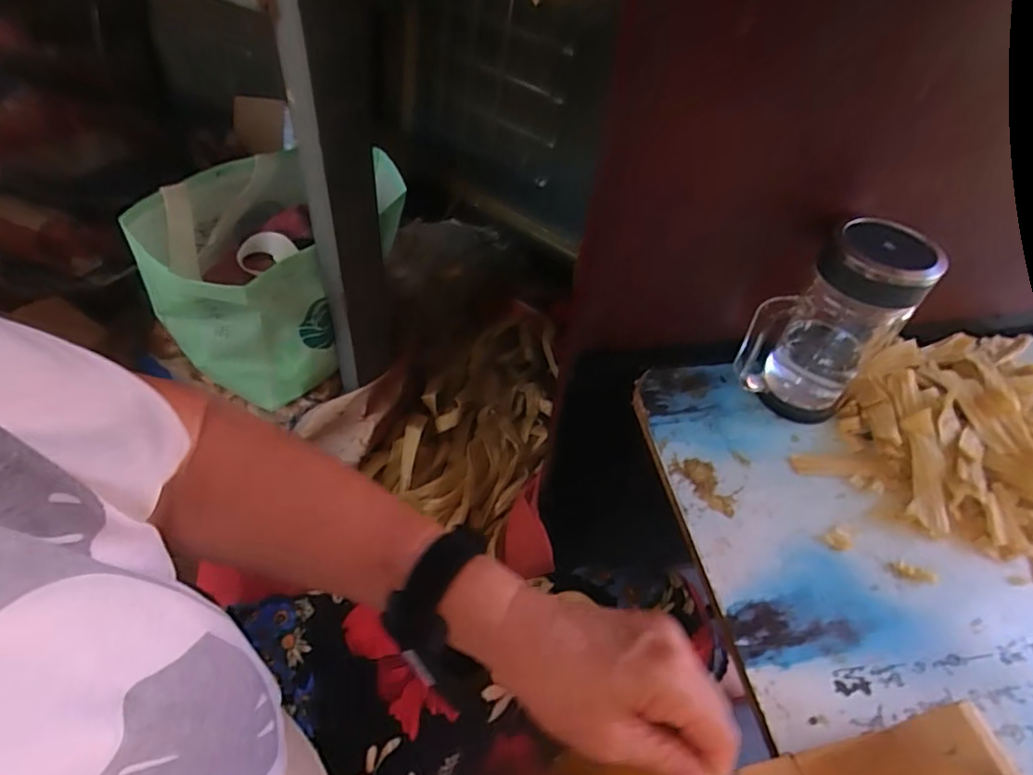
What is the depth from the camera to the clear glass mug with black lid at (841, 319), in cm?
44.9
